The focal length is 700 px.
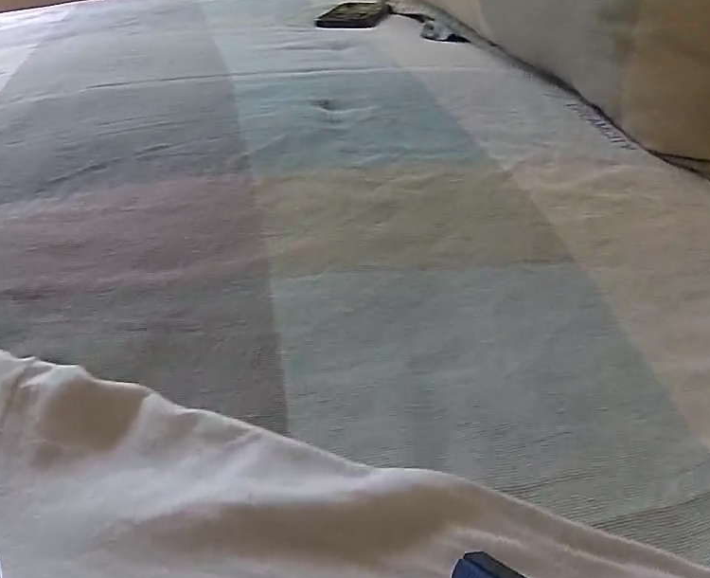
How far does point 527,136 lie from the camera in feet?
1.754

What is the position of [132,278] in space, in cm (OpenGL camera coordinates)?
(-11.2, 0.7, -34.5)

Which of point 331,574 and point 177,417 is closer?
point 331,574

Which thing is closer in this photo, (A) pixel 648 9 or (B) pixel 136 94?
(A) pixel 648 9

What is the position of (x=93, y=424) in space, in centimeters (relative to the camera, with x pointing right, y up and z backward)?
(-9.8, -5.0, -24.9)

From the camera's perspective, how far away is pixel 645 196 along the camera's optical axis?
0.459 meters

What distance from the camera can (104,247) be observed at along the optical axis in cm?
36.8

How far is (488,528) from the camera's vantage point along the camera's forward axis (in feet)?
0.725

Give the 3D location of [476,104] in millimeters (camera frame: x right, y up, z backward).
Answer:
(109, 161, -597)

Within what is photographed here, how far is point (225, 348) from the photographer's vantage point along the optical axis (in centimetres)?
30.1

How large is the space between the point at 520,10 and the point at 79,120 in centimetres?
42.5

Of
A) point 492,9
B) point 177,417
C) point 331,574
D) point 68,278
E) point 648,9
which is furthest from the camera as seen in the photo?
point 492,9

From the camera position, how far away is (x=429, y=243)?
385 millimetres

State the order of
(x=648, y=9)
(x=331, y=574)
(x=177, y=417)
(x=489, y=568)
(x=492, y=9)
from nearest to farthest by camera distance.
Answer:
1. (x=489, y=568)
2. (x=331, y=574)
3. (x=177, y=417)
4. (x=648, y=9)
5. (x=492, y=9)

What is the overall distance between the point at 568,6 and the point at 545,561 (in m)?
0.510

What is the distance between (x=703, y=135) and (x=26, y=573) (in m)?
0.541

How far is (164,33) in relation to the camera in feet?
2.852

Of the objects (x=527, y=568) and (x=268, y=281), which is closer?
(x=527, y=568)

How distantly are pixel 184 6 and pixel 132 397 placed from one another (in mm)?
984

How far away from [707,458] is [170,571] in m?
0.213

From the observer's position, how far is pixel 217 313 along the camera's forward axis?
0.323 meters

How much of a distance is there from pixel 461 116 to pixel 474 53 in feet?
0.805

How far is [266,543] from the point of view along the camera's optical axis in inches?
8.33
